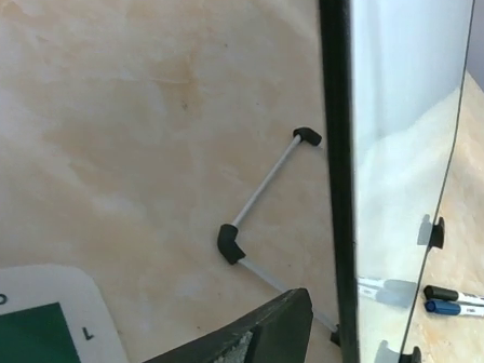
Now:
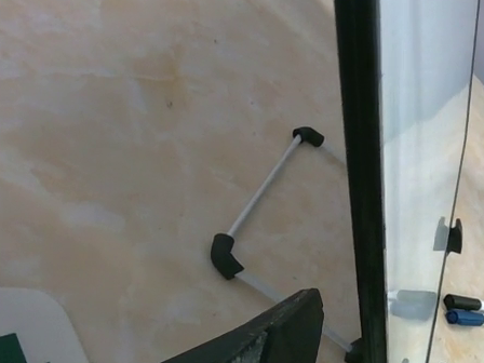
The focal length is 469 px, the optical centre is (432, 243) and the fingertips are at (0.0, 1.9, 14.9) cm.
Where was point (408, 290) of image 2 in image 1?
[394, 279]
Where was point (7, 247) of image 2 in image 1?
[49, 230]
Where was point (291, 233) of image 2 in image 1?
[288, 225]
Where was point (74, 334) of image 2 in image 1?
[104, 305]
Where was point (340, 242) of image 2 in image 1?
[330, 234]
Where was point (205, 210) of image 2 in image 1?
[214, 202]
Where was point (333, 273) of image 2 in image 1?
[324, 262]
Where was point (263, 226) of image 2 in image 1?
[263, 218]
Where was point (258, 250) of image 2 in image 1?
[259, 239]
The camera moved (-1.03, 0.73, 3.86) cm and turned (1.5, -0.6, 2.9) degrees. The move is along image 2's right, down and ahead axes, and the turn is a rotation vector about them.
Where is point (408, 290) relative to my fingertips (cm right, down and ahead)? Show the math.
Same point in image 1: (394, 279)
Lens distortion: small
Corrected for the turn = (394, 279) rotated by (-1.5, 0.6, -2.9) degrees = (401, 293)
Shift in x = 401 - 408 = -7 px, too small to triangulate
Depth ≈ 13.9 cm
Right of the camera = (x - centre x) · depth / focal length = (408 - 432) · 13.9 / 469 = -0.7 cm
Down from the camera = (y - centre y) · depth / focal length = (290 - 243) · 13.9 / 469 = 1.4 cm
Offset = (right, down, depth) - fingertips = (-0.7, 1.4, 13.9) - (0.0, 1.9, 14.9) = (-0.7, -0.5, -1.0) cm
Between the fingers? maybe
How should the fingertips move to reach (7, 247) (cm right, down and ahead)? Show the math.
Same point in image 1: (49, 230)
Lens distortion: small
Corrected for the turn = (49, 230) rotated by (-1.5, 0.6, -2.9) degrees = (57, 261)
Shift in x = 57 - 7 = 50 px
Pixels from centre = 57 - 432 = -375 px
Depth = (focal length · move right - pixels from centre · move ahead) / shift = (469 · (-1.03) - (-375) · 3.86) / 50 = (-483.07 - (-1447.5)) / 50 = 964.43 / 50 = 19.3 cm
Right of the camera ≈ -17.8 cm
Down from the camera ≈ 0.2 cm
Offset = (right, down, depth) - fingertips = (-17.8, 0.2, 19.3) - (0.0, 1.9, 14.9) = (-17.8, -1.7, 4.4) cm
Between the fingers? no
